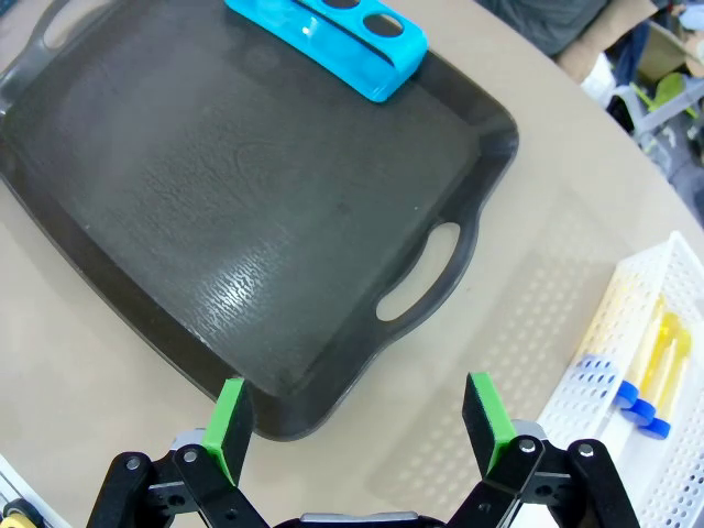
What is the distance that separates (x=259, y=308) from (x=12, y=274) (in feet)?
0.673

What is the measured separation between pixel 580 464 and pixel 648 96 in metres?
2.224

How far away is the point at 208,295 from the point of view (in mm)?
248

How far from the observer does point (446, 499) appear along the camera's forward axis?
256 mm

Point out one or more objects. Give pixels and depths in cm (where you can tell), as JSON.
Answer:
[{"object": "white mesh basket", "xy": [650, 419]}, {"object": "blue holed tube rack", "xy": [332, 30], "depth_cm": 24.3}]

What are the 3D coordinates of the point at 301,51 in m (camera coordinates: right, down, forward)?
(-0.040, -0.175, 0.281)

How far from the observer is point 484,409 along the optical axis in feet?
0.364

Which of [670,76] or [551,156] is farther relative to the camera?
[670,76]

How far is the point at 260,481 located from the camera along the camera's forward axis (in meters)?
0.240

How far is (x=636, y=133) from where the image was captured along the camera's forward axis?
119.5cm

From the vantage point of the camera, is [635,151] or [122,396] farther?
[635,151]

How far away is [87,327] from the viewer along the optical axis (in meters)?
0.235

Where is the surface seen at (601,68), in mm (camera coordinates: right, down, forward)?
(1175, -963, 1459)

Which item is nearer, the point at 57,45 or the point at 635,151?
the point at 57,45

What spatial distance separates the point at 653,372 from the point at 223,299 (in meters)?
0.350

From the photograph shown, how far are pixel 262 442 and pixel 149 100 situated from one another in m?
0.263

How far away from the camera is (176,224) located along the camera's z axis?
25.0 centimetres

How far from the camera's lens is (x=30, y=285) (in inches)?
9.06
